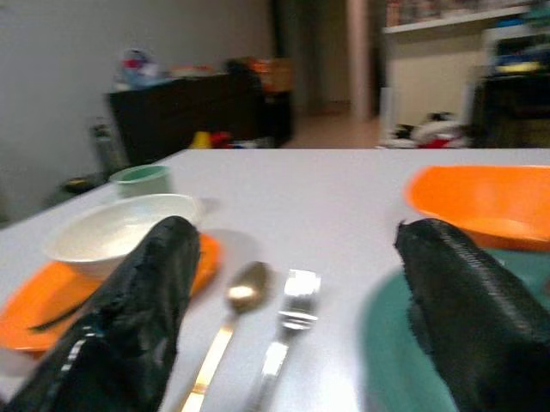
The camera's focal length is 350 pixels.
The depth of the point at (x=382, y=396) is 19.4 cm.
Of the point at (x=130, y=235) and the point at (x=275, y=354), the more distant from the viewpoint is the point at (x=130, y=235).
In this image, the depth of the point at (x=134, y=303) is roughly 6.5 cm.
The depth of the point at (x=46, y=274) is 39.5 cm.
From where the picture was taken, the point at (x=213, y=233) is about 47.1 cm away.
